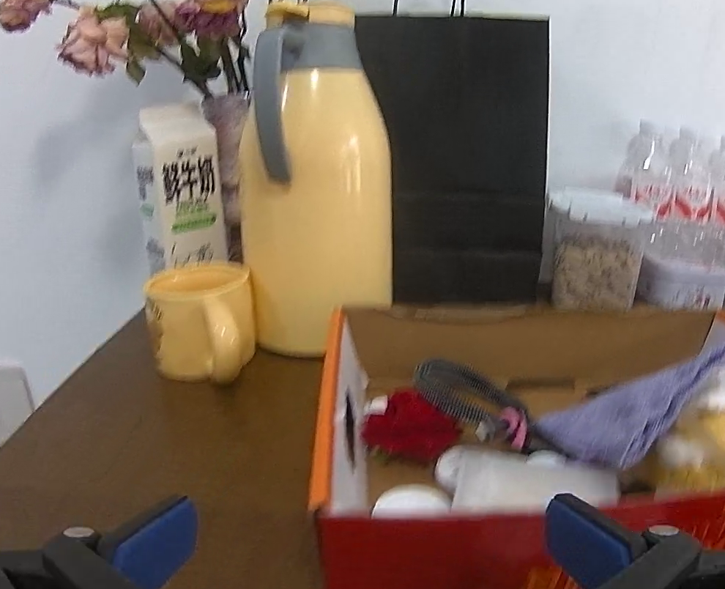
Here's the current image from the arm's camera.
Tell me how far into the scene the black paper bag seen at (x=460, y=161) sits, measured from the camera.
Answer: 57.5 cm.
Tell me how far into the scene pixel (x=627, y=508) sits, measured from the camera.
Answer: 18.9 cm.
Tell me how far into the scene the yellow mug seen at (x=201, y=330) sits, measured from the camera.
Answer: 43.2 cm.
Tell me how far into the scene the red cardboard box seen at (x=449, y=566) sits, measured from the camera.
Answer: 20.0 cm.
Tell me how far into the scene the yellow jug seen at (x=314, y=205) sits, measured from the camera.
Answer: 45.1 cm.
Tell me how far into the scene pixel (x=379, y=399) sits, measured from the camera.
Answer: 40.8 cm.
